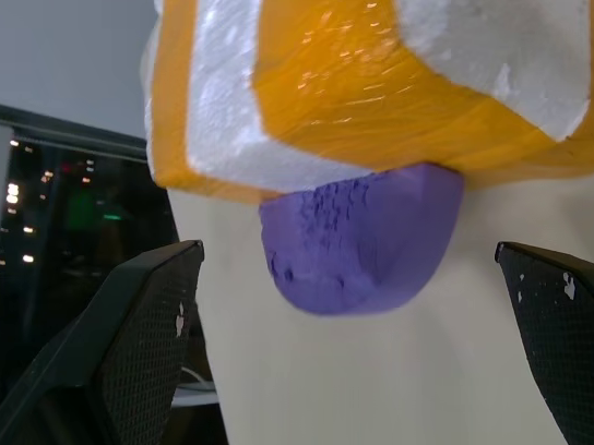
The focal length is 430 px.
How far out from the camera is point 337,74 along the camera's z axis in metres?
0.089

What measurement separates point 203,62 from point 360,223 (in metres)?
0.077

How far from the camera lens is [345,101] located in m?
0.092

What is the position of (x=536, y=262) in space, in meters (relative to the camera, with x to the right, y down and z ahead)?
(0.048, 0.008, 0.084)

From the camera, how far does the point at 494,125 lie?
0.101 metres

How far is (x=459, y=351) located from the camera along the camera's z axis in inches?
6.16

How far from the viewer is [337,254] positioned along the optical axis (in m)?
0.154

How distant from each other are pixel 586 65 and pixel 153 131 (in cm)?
15.8

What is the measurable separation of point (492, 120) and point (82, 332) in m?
0.093

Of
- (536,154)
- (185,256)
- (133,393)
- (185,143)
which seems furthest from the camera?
(185,143)

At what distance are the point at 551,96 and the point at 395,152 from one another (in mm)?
40

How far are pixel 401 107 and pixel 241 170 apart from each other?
0.074 m

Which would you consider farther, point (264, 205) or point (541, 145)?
point (264, 205)

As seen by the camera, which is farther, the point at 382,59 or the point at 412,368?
the point at 412,368

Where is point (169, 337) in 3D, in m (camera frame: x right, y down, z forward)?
(-0.023, 0.021, 0.079)

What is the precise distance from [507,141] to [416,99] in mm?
36

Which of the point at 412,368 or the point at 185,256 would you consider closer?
the point at 185,256

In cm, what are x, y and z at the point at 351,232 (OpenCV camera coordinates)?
(1.9, 0.4, 14.8)

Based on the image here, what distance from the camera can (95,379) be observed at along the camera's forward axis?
5.7 centimetres

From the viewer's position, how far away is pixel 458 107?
9.2 centimetres

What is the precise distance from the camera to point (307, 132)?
4.33 inches

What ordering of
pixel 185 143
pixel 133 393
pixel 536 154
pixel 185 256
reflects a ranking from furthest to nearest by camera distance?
pixel 185 143, pixel 536 154, pixel 185 256, pixel 133 393

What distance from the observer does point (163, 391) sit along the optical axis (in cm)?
7.5
